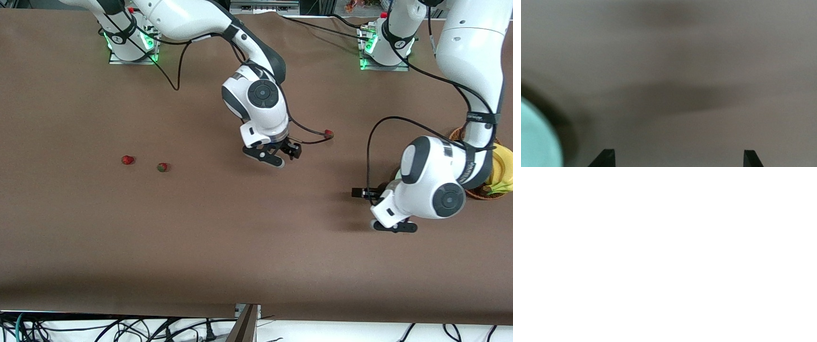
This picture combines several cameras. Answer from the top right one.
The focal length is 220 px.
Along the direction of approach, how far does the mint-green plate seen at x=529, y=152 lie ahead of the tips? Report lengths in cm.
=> 8.0 cm
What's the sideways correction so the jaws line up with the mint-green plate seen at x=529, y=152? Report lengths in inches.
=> 7.0 in left
